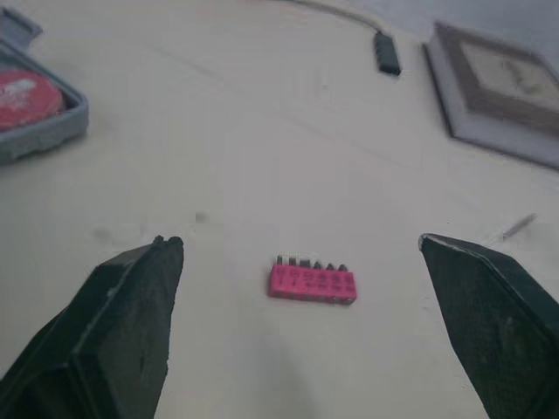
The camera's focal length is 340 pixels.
Input: Depth difference? pixel (542, 172) vs. pixel (38, 169).
Output: 125 millimeters
Input: Estimate the distance that separates pixel (410, 44) and pixel (542, 172).
Output: 287 millimeters
Input: Find the distance between pixel (38, 169) and pixel (503, 158).
Output: 373 millimeters
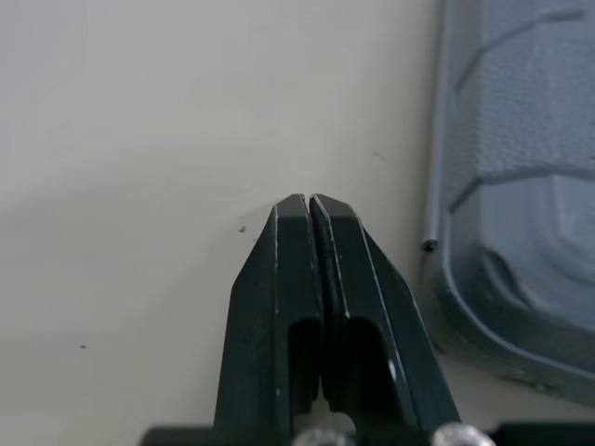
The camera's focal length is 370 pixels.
Input: Depth difference? pixel (153, 315) vs. pixel (547, 263).
Output: 33 millimeters
Input: Estimate the distance that separates pixel (296, 276) and pixel (456, 265).
Output: 31 millimeters
Input: Find the distance between pixel (444, 225) and pixel (153, 315).
Output: 73 millimeters
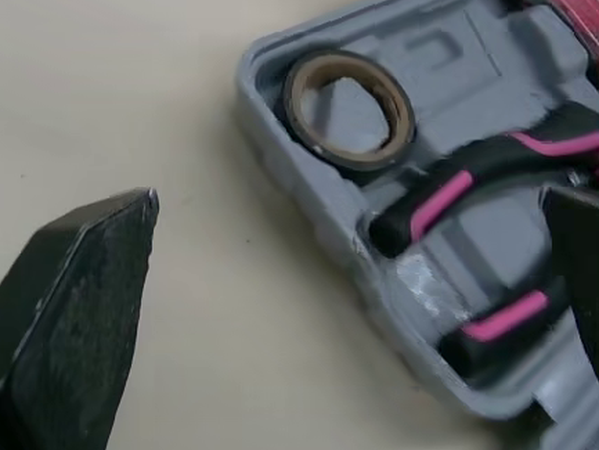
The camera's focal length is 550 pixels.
Input: Depth difference? pixel (451, 219) vs. pixel (107, 373).
Output: 85 millimeters
Input: Estimate the distance that separates pixel (331, 421) and pixel (451, 219).
Output: 67 millimeters
Input: Find the distance between pixel (585, 400) and pixel (400, 337).
Output: 56 millimeters
